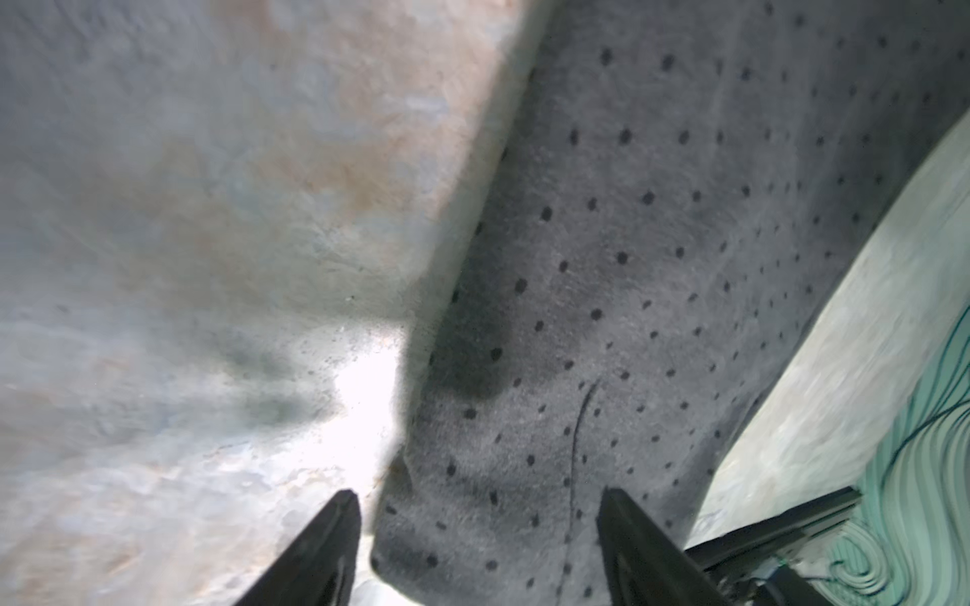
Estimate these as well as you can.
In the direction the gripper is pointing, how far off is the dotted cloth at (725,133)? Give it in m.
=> 0.075 m
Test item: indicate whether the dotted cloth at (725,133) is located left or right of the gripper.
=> right
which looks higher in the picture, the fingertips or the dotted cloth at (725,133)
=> the dotted cloth at (725,133)
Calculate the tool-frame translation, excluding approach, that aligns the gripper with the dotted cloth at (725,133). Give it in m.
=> 0.090 m right, 0.085 m up
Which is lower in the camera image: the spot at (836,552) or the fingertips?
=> the spot at (836,552)
